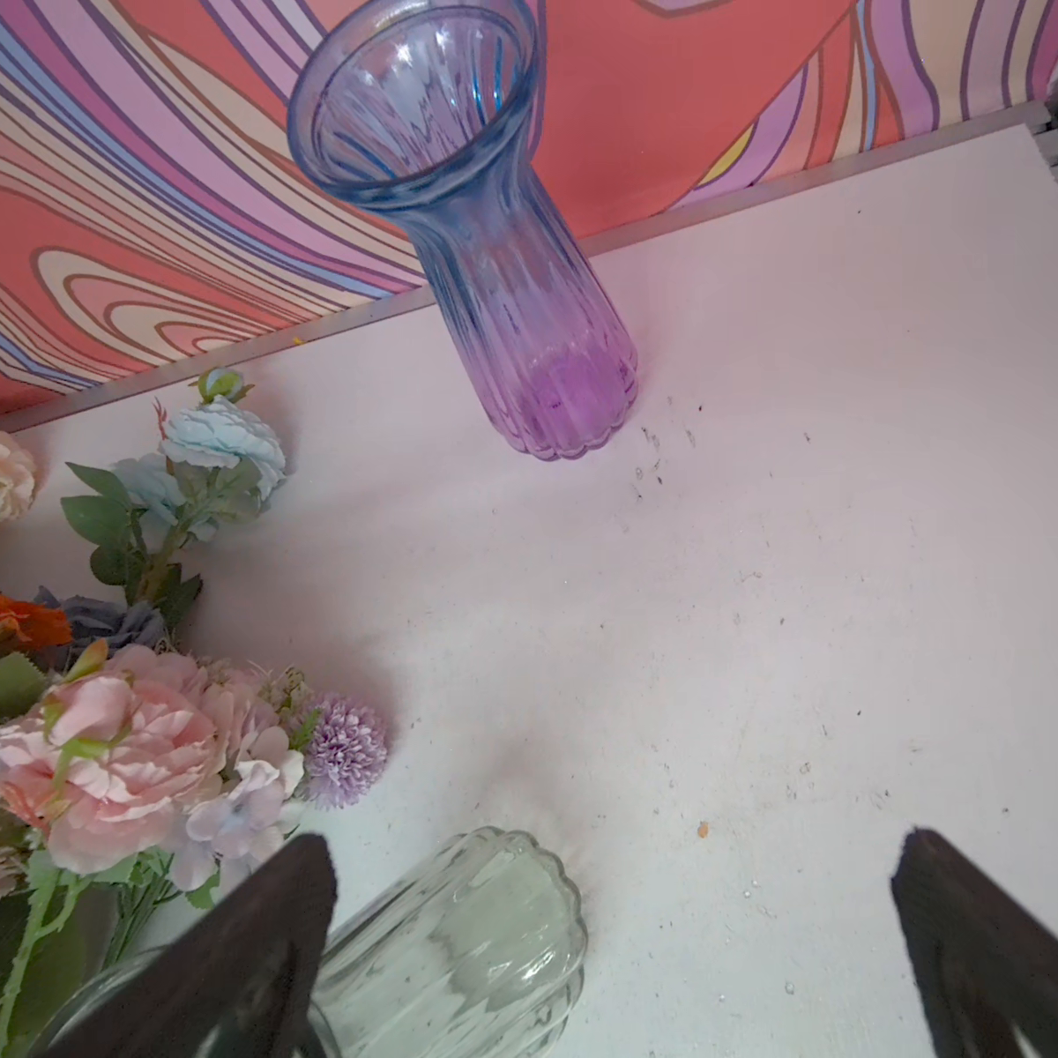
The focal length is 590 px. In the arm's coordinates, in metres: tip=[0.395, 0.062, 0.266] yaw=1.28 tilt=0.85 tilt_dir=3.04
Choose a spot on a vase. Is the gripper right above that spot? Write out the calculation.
Vase: at (421, 78)
Spot straight below the gripper: (703, 795)
Error right in the image ≈ -0.085 m
Error up in the image ≈ 0.260 m
Image right, in the arm's axes = (cos(yaw), sin(yaw)) = (cos(1.28), sin(1.28)) = (0.287, 0.958)
Image up, in the arm's axes = (-sin(yaw), cos(yaw)) = (-0.958, 0.287)
Move = error right × image right + error up × image up = -0.085 × (0.287, 0.958) + 0.260 × (-0.958, 0.287) = (-0.273, -0.007) m
New position = tip + move = (0.395, 0.062) + (-0.273, -0.007) = (0.122, 0.055) m
Distance to move = √((-0.273)² + (-0.007)²) = 0.273 m
Lined up (within 0.02 m)? 0.273 ≥ 0.02, so no
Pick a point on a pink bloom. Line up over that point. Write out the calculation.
Pink bloom: at (133, 736)
Spot straight below the gripper: (703, 795)
Error right in the image ≈ -0.226 m
Error up in the image ≈ 0.027 m
Image right, in the arm's axes = (cos(yaw), sin(yaw)) = (cos(1.28), sin(1.28)) = (0.287, 0.958)
Image up, in the arm's axes = (-sin(yaw), cos(yaw)) = (-0.958, 0.287)
Move = error right × image right + error up × image up = -0.226 × (0.287, 0.958) + 0.027 × (-0.958, 0.287) = (-0.091, -0.209) m
New position = tip + move = (0.395, 0.062) + (-0.091, -0.209) = (0.304, -0.147) m
Distance to move = √((-0.091)² + (-0.209)²) = 0.228 m
Lined up to begin with (within 0.02 m)? 0.228 ≥ 0.02, so no
